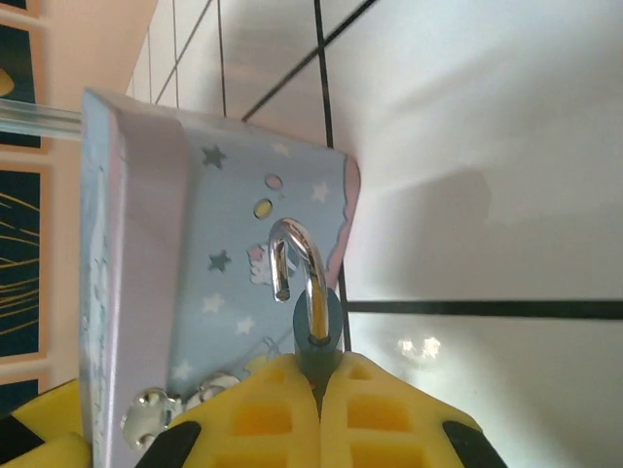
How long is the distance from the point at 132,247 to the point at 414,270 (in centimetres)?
7.6

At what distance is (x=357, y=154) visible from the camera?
5.19 inches

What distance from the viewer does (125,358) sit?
0.10m

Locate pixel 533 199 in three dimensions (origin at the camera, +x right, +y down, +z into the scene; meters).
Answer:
(0.049, -0.008, 0.084)

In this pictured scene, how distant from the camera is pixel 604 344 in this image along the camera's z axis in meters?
0.07

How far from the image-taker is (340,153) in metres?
0.13

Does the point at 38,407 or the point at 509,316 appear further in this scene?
the point at 38,407

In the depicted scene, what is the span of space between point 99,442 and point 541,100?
0.16m

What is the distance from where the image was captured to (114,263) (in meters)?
0.10

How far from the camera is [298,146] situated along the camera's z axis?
0.12 metres

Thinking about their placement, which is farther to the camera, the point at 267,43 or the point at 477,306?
the point at 267,43

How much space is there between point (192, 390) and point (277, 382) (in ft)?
0.17

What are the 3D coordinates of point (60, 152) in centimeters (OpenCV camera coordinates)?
(-45.2, -15.4, 68.8)

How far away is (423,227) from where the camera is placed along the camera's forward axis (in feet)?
0.36

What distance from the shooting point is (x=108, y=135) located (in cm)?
10.0

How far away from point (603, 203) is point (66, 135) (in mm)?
810
